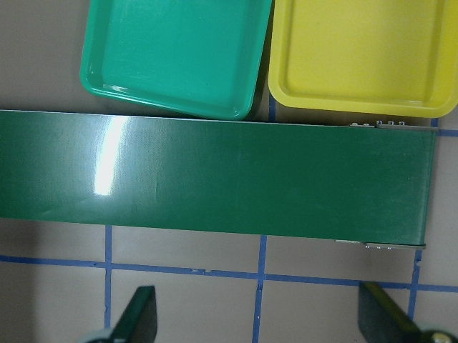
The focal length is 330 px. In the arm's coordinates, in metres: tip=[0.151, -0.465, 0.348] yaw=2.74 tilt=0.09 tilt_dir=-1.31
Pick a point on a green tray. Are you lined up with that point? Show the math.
Green tray: at (184, 56)
Where the gripper would land: (251, 205)
Gap right in the picture: about -0.096 m
Gap up in the picture: about 0.215 m
Picture right, in the arm's axes = (cos(yaw), sin(yaw)) = (cos(2.74), sin(2.74)) = (-0.920, 0.391)
Picture up, in the arm's axes = (-sin(yaw), cos(yaw)) = (-0.391, -0.920)
Move = gap right * picture right + gap up * picture up = -0.096 * (-0.920, 0.391) + 0.215 * (-0.391, -0.920) = (0.004, -0.235) m
Target = tip + move = (0.151, -0.465) + (0.004, -0.235) = (0.155, -0.700) m
Length of the move = sqrt(0.004^2 + (-0.235)^2) = 0.235 m
Lined up (within 0.02 m)? 0.235 >= 0.02, so no
